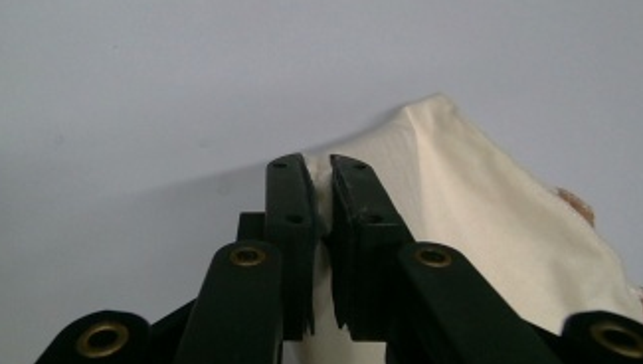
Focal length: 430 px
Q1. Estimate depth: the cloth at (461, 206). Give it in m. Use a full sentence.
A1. The distance between the lens and the cloth at (461, 206) is 0.167 m.

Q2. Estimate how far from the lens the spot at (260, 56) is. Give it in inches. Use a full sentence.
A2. The distance between the lens and the spot at (260, 56) is 7.5 in.

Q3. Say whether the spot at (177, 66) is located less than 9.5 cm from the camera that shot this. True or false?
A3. False

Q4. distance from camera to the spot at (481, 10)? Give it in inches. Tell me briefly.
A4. The spot at (481, 10) sits 9.3 in from the camera.

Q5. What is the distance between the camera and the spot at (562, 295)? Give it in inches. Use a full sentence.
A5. From the viewpoint of this photo, the spot at (562, 295) is 6.4 in away.

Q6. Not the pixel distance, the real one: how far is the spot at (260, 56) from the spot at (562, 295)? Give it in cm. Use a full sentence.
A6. The vector from the spot at (260, 56) to the spot at (562, 295) has a length of 15.3 cm.

